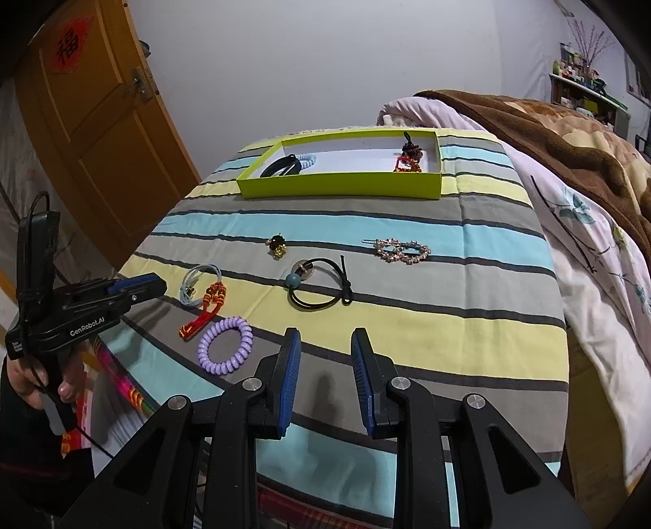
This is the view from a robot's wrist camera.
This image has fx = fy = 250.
**Question:** Find the distance between the spot at [257, 269] and the camera. No need to be exact. Tell me briefly.
**Answer:** I'd estimate 247 mm.

**Question:** Please compute the straight-line distance between the spot at [257, 269] and the spot at [199, 139]. No need to be exact. Tell me briefly.
**Answer:** Roughly 1360 mm.

**Question:** Is the spot at [422, 125] nearer the camera than the spot at [500, 332] is? Return a boolean.
**Answer:** false

**Question:** which one is more distant the spot at [309, 103] or the spot at [334, 209]
Tell me briefly.
**Answer:** The spot at [309, 103] is farther.

**Question:** Is the spot at [199, 139] more distant from the camera than 800 mm? Return a boolean.
**Answer:** true

**Question:** Tell me how far into the scene the spot at [135, 421] sits, measured from the camera. No need to be exact. Tell me briefly.
**Answer:** It's roughly 153 mm from the lens.

